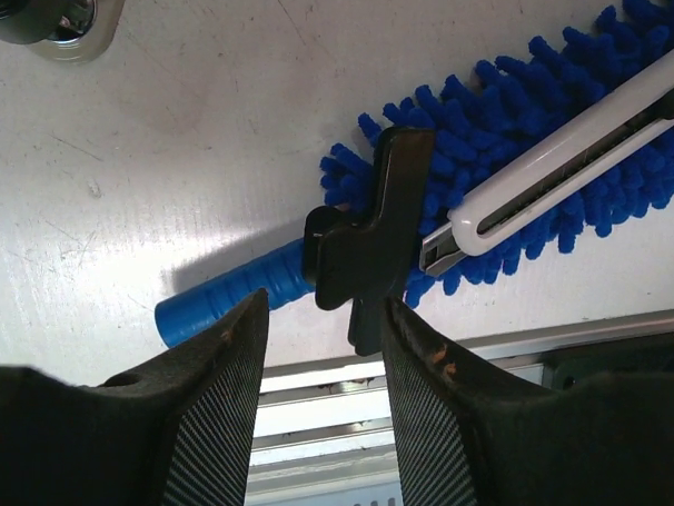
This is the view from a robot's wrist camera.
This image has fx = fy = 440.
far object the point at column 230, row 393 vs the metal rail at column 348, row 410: the metal rail at column 348, row 410
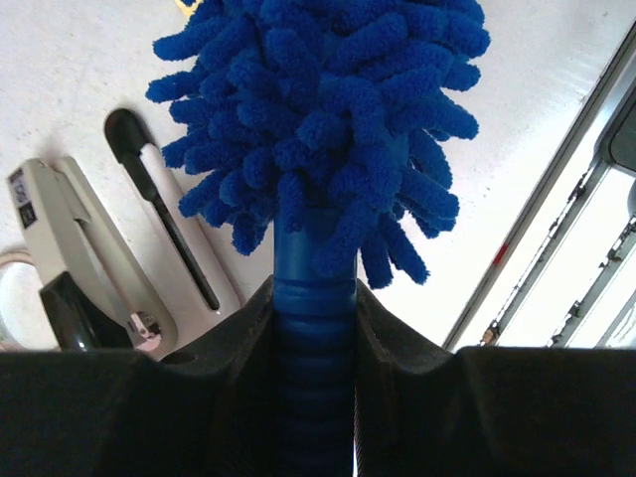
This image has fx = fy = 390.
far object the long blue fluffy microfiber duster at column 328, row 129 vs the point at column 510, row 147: the point at column 510, row 147
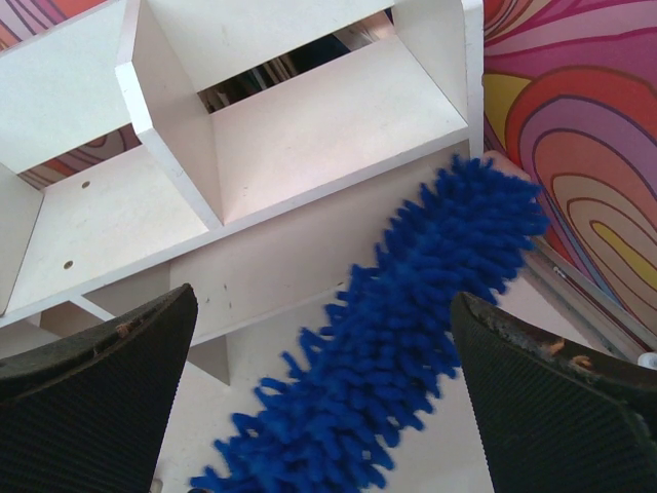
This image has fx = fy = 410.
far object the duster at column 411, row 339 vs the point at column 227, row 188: the point at column 227, row 188
